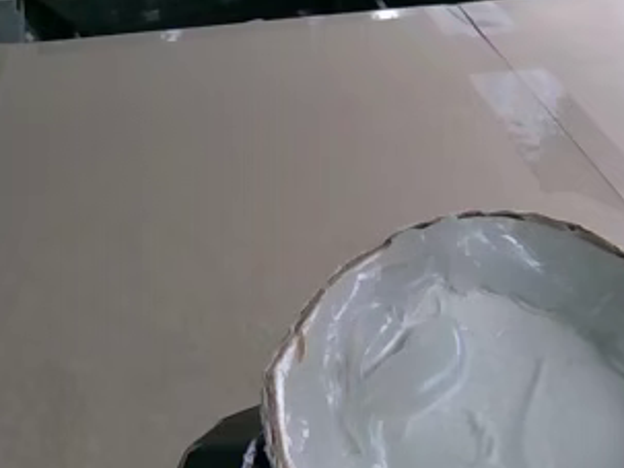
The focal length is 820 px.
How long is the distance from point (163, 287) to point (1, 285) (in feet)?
0.246

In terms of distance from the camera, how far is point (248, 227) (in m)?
0.403

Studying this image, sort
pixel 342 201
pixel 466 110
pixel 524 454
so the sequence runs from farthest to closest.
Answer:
pixel 466 110 > pixel 342 201 > pixel 524 454

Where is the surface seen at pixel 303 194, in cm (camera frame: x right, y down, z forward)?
(-0.3, -1.9, 42.6)

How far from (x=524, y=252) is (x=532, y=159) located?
0.361 m

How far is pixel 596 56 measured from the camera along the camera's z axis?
54.3 centimetres

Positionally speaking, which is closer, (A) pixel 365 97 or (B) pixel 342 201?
(B) pixel 342 201

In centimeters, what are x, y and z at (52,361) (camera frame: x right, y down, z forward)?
(-10.3, 5.2, 33.8)

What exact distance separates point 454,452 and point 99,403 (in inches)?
10.16

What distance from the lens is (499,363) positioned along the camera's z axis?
8.7 cm

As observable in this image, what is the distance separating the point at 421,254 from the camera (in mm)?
96

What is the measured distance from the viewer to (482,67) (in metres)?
0.543

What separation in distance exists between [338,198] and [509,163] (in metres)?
0.098

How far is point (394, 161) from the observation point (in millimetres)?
451

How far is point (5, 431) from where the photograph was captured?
309 mm

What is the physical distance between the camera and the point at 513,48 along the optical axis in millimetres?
563

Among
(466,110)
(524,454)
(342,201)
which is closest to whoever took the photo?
(524,454)

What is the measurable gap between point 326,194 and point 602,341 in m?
0.339

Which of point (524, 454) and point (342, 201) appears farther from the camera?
point (342, 201)

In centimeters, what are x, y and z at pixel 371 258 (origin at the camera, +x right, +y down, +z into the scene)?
(0.7, 0.3, 9.6)

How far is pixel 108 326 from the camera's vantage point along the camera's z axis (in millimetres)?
353
